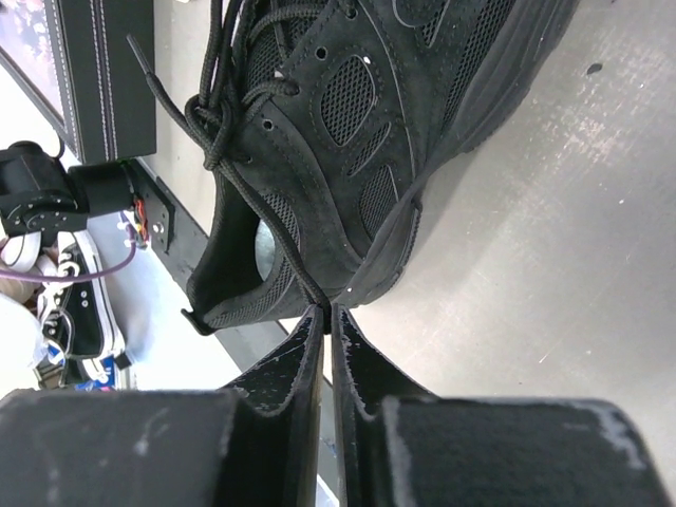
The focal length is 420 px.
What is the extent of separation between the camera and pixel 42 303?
725 mm

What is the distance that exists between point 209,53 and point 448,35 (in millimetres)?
84

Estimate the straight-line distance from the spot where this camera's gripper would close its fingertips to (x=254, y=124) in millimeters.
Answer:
73

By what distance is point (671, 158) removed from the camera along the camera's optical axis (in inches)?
5.93

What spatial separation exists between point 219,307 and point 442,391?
155 millimetres

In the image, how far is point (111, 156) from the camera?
422mm

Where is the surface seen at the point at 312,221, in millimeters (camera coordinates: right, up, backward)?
(-11, 15, -175)

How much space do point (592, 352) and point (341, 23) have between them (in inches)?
7.06

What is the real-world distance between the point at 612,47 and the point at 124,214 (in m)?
0.593

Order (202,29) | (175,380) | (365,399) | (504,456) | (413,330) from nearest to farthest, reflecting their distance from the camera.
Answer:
(504,456)
(365,399)
(413,330)
(202,29)
(175,380)

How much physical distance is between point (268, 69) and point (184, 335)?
1.651ft

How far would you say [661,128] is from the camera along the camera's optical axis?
150 mm

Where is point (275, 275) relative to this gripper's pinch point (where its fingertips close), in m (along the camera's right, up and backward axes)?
(-0.026, 0.011, -0.049)

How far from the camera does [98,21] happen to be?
342mm

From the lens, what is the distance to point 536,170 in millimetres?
185

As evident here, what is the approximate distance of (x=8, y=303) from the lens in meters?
0.691

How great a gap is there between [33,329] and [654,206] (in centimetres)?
90.9

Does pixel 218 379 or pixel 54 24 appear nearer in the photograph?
pixel 54 24

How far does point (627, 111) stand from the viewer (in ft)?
0.509

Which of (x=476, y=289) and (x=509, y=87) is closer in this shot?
(x=509, y=87)

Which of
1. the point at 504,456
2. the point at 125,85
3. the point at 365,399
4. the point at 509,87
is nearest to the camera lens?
the point at 504,456

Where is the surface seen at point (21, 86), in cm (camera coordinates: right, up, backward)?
(-36.5, 19.7, -47.3)

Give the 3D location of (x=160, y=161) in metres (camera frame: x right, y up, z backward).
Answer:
(-0.199, 0.107, -0.460)

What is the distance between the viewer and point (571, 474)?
0.030m

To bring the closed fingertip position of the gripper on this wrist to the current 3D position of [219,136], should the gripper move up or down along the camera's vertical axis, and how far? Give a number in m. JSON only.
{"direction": "up", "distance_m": 0.063}

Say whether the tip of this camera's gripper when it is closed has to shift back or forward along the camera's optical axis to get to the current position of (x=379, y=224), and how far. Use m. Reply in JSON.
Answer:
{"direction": "forward", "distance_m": 0.048}
